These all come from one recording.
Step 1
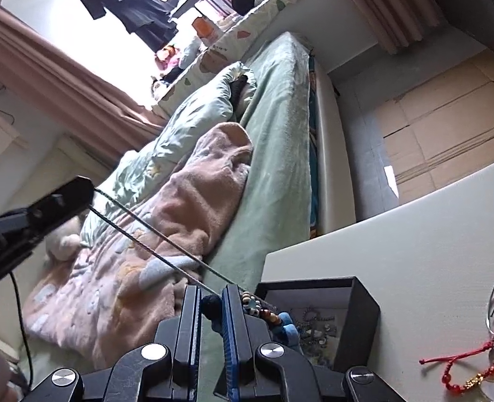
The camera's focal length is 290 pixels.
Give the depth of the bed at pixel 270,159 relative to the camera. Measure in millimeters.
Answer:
591 mm
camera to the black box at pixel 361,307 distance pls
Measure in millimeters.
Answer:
199 mm
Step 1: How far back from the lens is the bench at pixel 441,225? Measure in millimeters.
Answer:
229 mm
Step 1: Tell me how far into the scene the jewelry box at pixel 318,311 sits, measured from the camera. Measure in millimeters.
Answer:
268 mm
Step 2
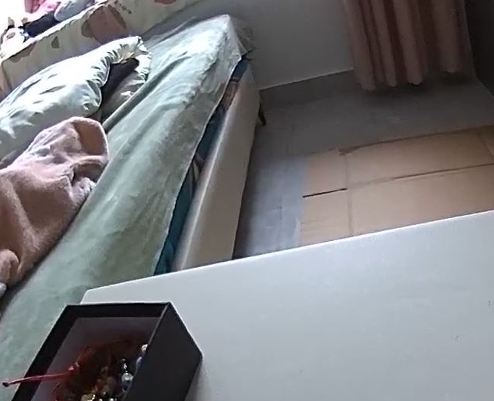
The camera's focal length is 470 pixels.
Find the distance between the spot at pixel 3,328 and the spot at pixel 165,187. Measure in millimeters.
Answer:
361 mm
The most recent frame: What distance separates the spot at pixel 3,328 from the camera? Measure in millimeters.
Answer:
471 mm
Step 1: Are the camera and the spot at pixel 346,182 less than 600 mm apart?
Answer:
no
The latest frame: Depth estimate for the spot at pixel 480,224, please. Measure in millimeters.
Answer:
355 mm
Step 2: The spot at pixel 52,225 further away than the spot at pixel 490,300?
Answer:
yes
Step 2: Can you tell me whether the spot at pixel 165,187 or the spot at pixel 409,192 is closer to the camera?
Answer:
the spot at pixel 165,187
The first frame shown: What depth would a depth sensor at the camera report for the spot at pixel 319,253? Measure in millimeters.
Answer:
323 mm
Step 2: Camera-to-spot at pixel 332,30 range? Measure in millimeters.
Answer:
1699 mm
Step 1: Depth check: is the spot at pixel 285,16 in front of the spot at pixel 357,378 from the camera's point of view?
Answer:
no
